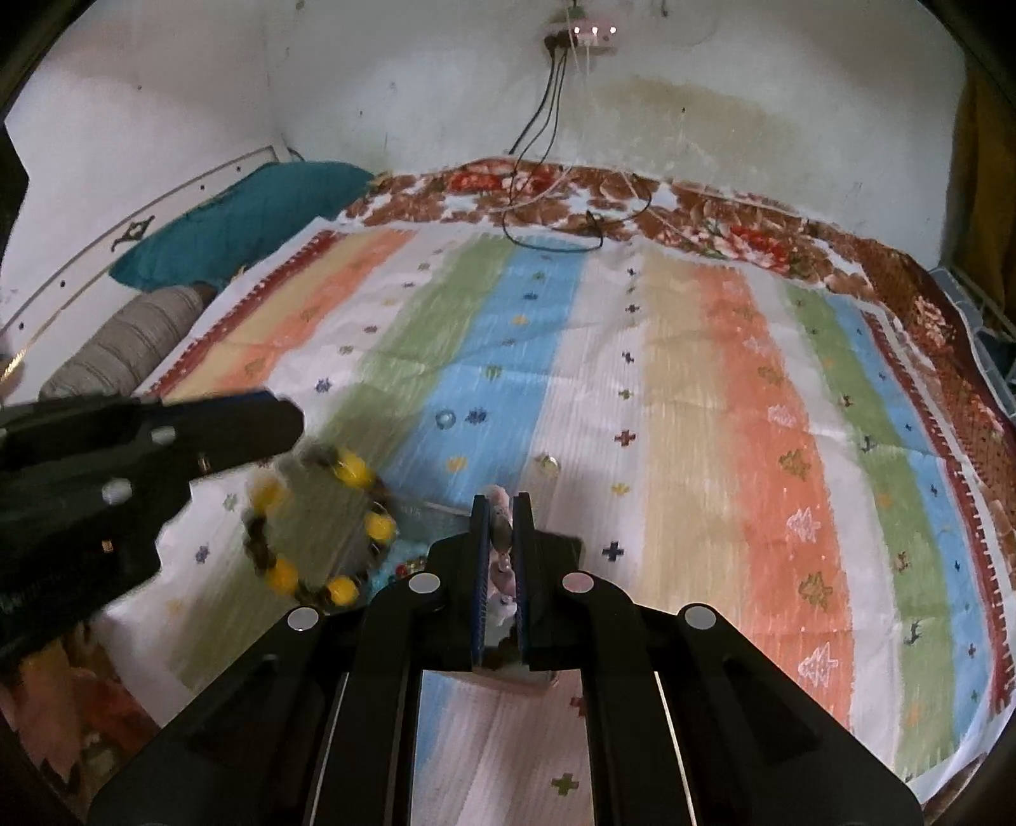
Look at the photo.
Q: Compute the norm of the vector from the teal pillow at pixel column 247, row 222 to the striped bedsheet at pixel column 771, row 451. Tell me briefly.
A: roughly 1.001 m
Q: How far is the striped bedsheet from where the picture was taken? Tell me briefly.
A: Somewhere near 0.330 m.
